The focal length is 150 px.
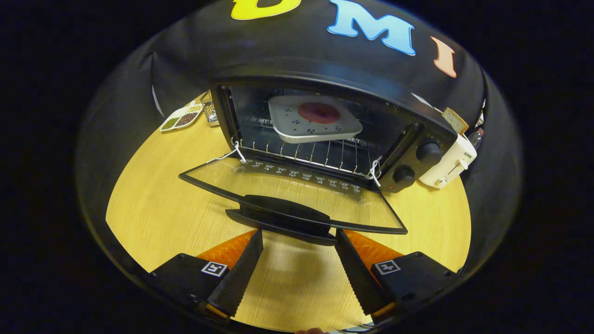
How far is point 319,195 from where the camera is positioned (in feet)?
0.702

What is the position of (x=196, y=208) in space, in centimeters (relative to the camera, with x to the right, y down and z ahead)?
(-16.2, 7.1, 18.0)

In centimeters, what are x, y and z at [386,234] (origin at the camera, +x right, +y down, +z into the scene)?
(13.1, 11.5, 17.9)

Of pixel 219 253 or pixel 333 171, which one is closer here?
pixel 219 253

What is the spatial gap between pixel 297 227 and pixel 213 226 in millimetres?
131

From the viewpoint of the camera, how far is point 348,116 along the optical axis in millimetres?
277

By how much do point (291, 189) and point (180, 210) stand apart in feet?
0.630

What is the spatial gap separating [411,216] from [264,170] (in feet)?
0.922

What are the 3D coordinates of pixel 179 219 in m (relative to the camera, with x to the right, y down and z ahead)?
(-0.192, 0.091, 0.162)

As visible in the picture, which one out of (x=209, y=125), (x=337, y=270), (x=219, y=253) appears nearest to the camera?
(x=219, y=253)

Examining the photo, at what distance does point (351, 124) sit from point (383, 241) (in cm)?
24.2

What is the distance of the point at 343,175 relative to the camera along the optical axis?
0.769ft

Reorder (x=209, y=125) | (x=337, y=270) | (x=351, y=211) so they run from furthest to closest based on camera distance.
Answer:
(x=209, y=125) → (x=351, y=211) → (x=337, y=270)

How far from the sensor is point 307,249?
162 mm

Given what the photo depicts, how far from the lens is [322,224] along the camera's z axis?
12.4 centimetres

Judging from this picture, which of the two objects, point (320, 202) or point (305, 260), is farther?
point (320, 202)

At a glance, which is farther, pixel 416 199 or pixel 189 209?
pixel 416 199

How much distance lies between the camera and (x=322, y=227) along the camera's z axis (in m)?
0.126

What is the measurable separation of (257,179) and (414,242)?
29.1cm

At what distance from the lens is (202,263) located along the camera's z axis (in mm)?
58

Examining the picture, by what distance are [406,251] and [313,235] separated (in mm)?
177

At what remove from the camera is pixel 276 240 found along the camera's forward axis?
16.7cm

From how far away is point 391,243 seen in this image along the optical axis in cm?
16.8
